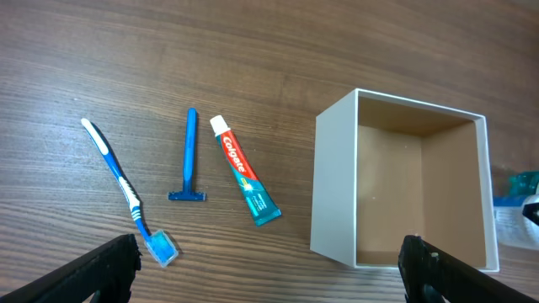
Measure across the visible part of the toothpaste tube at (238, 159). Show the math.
True size ≈ 14.2 cm
Endpoints: (217, 116), (269, 219)
Apparent size = √((269 − 217)² + (219 − 116)²) = 115 px
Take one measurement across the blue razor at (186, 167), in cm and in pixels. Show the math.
True size ≈ 10.2 cm
Endpoints: (186, 117), (186, 200)
Apparent size = 200 − 117 = 83 px
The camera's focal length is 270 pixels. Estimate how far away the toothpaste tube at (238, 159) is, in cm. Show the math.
Distance from the camera = focal length × true size ÷ apparent size = 270 × 14.2 ÷ 115 = 33.3 cm
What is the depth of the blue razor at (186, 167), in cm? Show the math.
Distance from the camera = focal length × true size ÷ apparent size = 270 × 10.2 ÷ 83 = 33.2 cm
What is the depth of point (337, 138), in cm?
32.0
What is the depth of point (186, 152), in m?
0.327
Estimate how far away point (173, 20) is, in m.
0.365
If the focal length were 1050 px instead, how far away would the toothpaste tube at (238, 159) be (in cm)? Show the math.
Distance from the camera = focal length × true size ÷ apparent size = 1050 × 14.2 ÷ 115 = 129.7 cm
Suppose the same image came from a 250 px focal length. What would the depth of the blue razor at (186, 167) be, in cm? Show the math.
Distance from the camera = focal length × true size ÷ apparent size = 250 × 10.2 ÷ 83 = 30.7 cm
